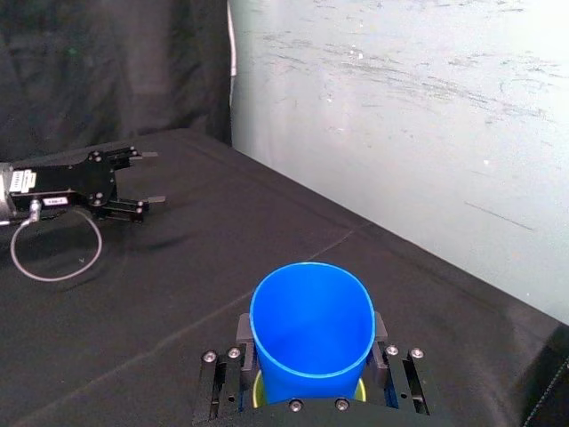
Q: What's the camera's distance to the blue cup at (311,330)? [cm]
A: Along the camera's viewing axis, the blue cup at (311,330) is 19.5 cm out.
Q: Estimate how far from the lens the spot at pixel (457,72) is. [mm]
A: The spot at pixel (457,72) has a depth from the camera of 605 mm.
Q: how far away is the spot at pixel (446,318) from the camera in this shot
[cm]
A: The z-distance from the camera to the spot at pixel (446,318) is 36.6 cm.
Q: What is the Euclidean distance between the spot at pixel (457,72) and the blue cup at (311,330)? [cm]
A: The vector from the spot at pixel (457,72) to the blue cup at (311,330) has a length of 59.1 cm.
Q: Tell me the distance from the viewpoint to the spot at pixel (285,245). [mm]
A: In this image, the depth of the spot at pixel (285,245) is roughly 470 mm.
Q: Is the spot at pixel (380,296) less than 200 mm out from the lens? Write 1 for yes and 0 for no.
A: 0
